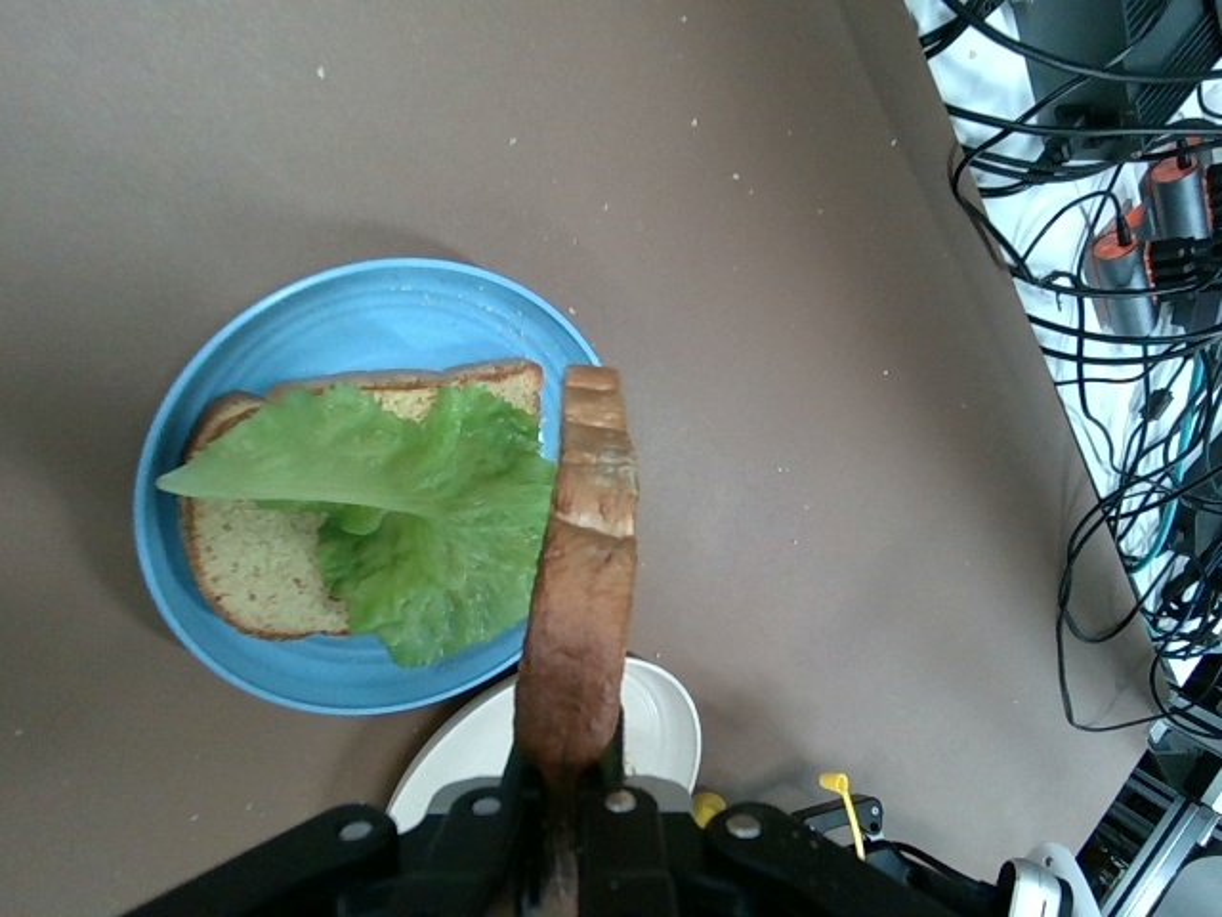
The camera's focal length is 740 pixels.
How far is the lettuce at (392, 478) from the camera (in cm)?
30.1
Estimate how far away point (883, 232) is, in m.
0.43
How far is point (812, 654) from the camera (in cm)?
53.9
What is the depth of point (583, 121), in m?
0.32
